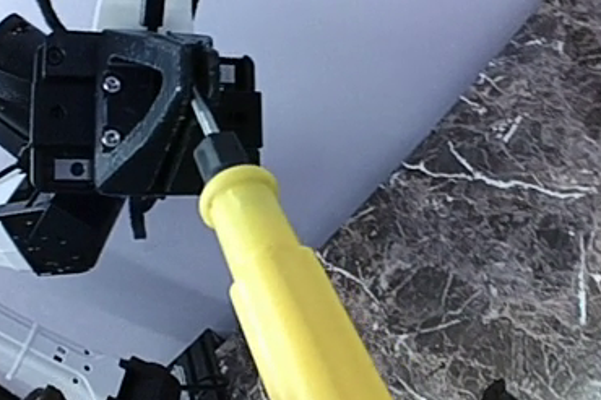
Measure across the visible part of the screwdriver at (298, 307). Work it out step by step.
Actual size ≈ 1.8 cm
Edge pixels: (246, 334), (333, 290)
Size in pixels = √((333 - 246)² + (334 - 290)²) = 97 px
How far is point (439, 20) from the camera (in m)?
0.731
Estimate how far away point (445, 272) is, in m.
0.519
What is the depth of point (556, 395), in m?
0.340
